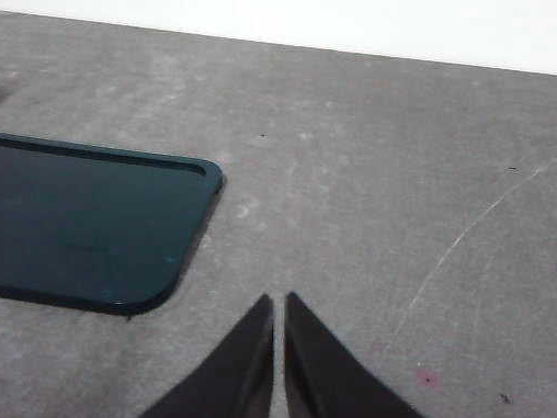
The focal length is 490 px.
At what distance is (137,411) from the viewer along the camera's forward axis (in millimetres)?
225

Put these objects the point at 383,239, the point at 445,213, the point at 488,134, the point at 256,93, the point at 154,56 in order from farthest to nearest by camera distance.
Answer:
the point at 154,56 > the point at 256,93 > the point at 488,134 > the point at 445,213 > the point at 383,239

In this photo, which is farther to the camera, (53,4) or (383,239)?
(53,4)

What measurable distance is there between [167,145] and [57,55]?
10.49 inches

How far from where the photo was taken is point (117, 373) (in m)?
0.240

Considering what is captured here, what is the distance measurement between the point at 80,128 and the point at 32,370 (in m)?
0.259

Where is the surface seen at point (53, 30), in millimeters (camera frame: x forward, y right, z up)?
(665, -306, 243)

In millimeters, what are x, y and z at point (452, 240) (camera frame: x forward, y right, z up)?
(346, 121, -22)

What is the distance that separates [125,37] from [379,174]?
0.436 metres

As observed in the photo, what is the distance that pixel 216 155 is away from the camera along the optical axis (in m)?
0.420

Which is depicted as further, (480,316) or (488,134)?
(488,134)

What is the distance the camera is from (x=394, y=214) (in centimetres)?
36.7

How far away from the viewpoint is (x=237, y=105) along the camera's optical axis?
0.508 metres

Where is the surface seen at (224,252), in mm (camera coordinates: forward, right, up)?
(318, -35, -28)

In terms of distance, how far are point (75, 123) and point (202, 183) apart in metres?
0.159

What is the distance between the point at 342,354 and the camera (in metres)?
0.091

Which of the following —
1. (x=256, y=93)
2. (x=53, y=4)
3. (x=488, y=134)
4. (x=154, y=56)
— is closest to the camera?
(x=488, y=134)

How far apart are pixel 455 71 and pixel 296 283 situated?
46.5 centimetres

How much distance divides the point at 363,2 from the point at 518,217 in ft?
1.284

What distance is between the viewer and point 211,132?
454mm

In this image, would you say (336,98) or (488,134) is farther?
(336,98)

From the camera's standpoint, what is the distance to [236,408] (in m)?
0.075

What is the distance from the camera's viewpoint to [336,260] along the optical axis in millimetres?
320
